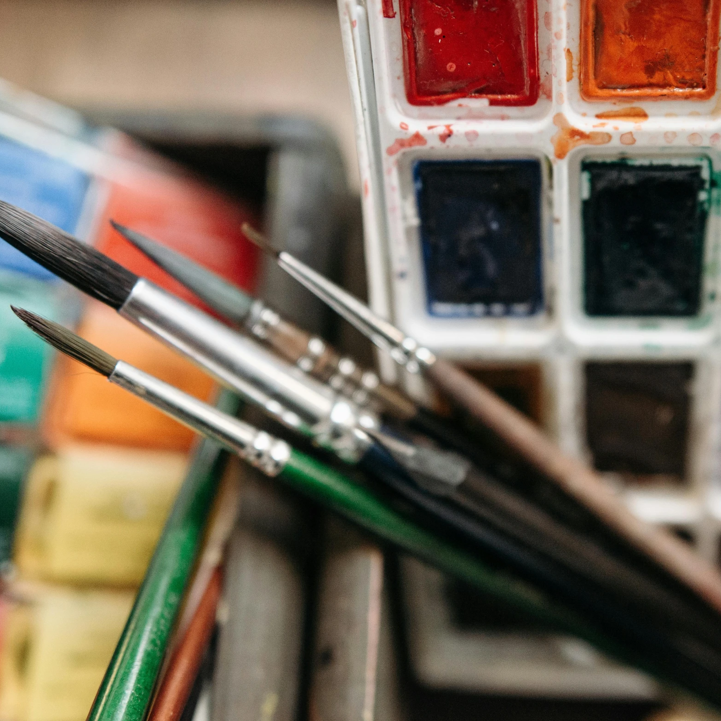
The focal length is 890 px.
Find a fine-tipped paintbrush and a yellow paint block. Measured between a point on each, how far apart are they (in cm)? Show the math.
Fine-tipped paintbrush: at (317, 482), depth ≈ 12.2 cm
Yellow paint block: at (96, 513), depth ≈ 14.2 cm
Offset in the image plane ≈ 3.9 cm
Depth offset = 14.2 - 12.2 = 2.0 cm
Straight-line distance = √(offset in the image plane² + depth offset²) = √(3.9² + 2.0²) = 4.4 cm
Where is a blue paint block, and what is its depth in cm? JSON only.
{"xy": [481, 237], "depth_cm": 12.6}
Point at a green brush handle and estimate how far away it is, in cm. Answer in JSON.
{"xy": [426, 544], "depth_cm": 13.1}
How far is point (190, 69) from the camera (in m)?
0.195
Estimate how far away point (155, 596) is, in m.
0.117
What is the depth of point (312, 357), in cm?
12.6
